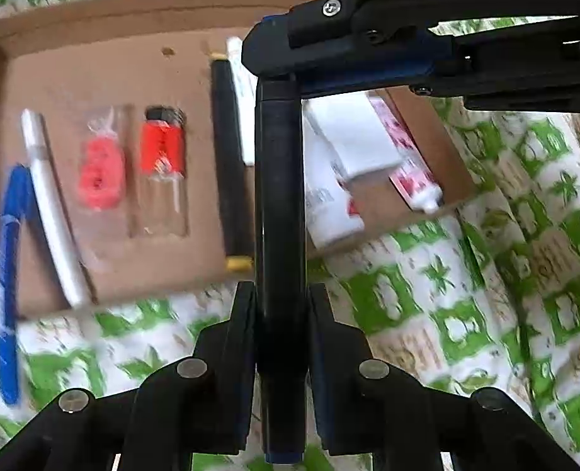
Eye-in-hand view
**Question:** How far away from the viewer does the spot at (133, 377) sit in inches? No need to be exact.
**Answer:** 7

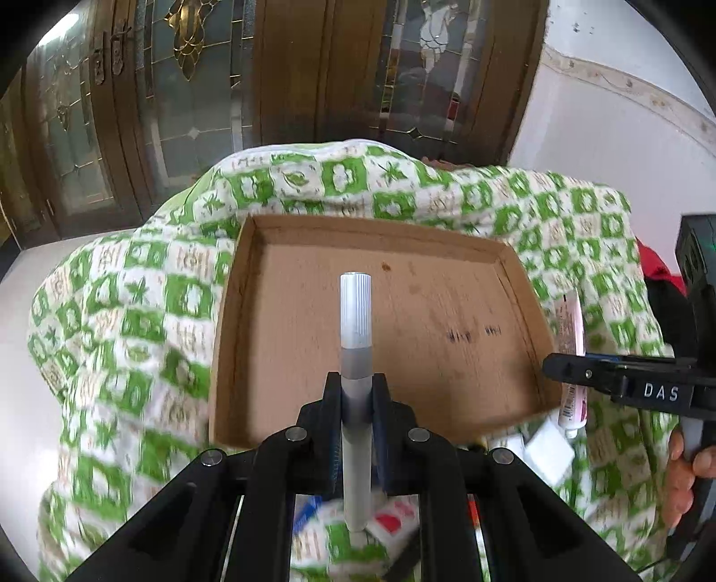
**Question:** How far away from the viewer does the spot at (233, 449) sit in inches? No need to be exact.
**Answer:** 6

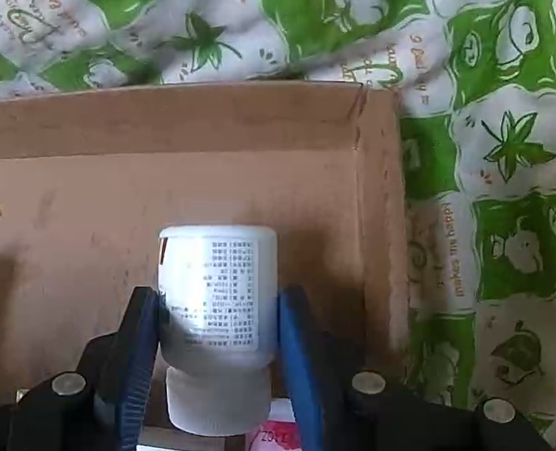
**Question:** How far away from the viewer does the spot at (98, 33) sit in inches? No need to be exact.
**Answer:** 5

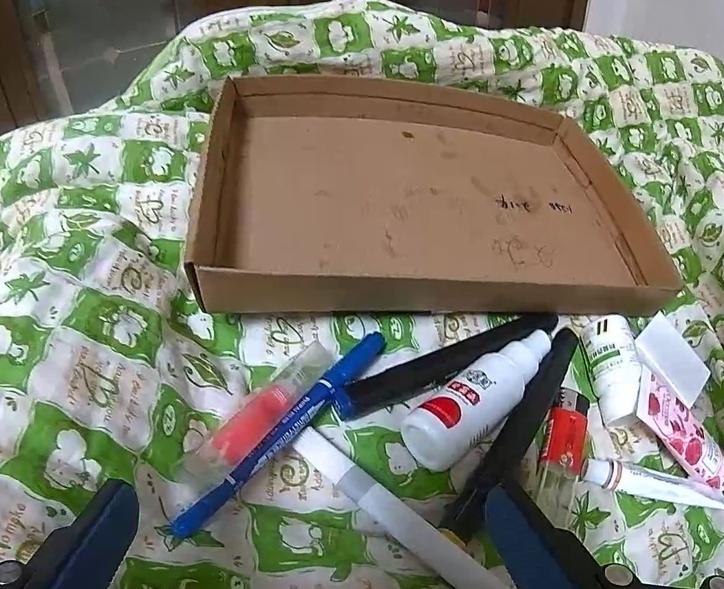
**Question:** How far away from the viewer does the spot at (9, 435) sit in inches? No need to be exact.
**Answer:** 4

